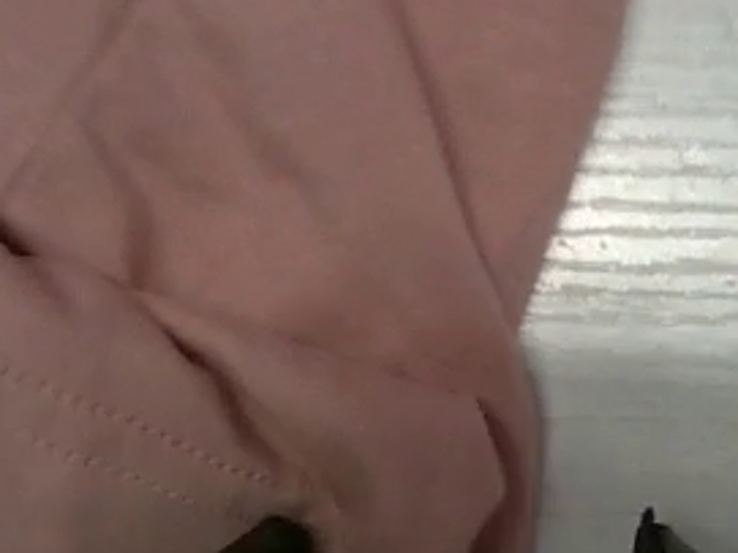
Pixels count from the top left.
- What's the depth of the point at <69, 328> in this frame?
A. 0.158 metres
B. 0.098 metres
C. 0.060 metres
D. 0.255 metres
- A
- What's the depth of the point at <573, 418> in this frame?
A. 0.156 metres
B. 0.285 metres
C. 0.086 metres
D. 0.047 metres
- A
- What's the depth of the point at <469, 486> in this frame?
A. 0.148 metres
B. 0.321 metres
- A
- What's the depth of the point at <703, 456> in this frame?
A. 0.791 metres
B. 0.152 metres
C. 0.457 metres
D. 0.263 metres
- B
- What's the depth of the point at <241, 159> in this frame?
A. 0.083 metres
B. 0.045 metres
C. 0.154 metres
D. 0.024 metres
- C
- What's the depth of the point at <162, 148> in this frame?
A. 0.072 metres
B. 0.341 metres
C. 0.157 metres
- C
